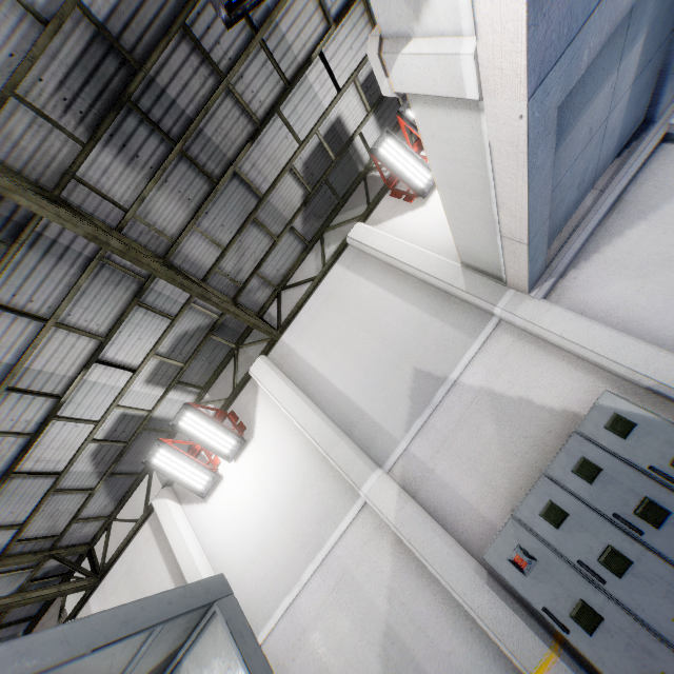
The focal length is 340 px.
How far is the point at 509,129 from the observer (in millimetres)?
3072

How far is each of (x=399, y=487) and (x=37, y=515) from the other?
8.21 metres

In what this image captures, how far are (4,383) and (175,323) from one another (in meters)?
2.95

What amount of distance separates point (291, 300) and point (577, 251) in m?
6.04

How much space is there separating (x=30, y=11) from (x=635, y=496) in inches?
369

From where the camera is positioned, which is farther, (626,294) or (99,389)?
(99,389)

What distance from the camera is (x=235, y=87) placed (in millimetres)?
6062

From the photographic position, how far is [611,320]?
17.1 feet

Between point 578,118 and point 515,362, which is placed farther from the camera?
point 515,362

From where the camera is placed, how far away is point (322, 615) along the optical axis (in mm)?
5738

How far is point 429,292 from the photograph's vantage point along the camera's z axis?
684 cm

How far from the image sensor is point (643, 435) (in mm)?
4133

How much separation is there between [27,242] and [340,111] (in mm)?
6589

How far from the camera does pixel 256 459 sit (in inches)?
293

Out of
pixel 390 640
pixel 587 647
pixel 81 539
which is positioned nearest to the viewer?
pixel 587 647

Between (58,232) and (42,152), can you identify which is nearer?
(42,152)

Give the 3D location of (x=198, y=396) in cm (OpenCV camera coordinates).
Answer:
(-370, 159, 899)

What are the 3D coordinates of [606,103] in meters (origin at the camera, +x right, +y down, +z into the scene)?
(3.41, -2.96, 4.27)

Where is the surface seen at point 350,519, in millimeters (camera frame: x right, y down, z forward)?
(237, 3287, 6062)

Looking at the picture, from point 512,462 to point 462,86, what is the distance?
16.3 feet

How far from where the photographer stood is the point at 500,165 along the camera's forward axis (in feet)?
11.6

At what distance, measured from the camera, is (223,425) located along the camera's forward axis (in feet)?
24.8

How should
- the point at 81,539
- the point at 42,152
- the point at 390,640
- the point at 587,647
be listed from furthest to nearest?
the point at 81,539 > the point at 390,640 > the point at 42,152 > the point at 587,647
